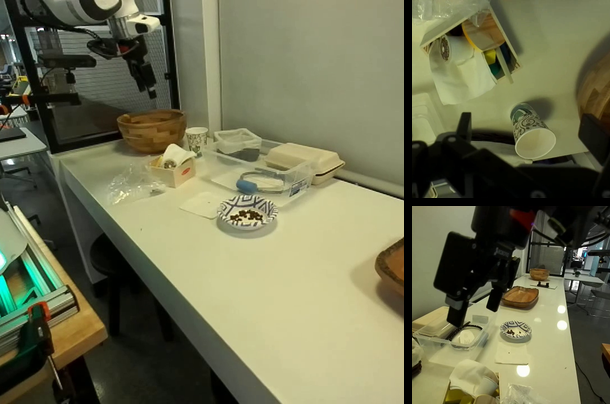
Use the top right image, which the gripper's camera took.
In this image, the cup located at 533,137 is behind the spot at 601,112 by roughly 3.2 inches.
The nearer to the camera, of the spot at 417,21 and the spot at 578,144, is the spot at 417,21.
Depth-wise, of the spot at 563,32 and the spot at 474,55, the nearer is the spot at 474,55.
The camera sees the spot at 602,140 at a depth of 5.3 inches.
The spot at 602,140 and the cup located at 533,137 are 13.0 inches apart.
The camera is separated from the spot at 546,32 by 16.5 inches.
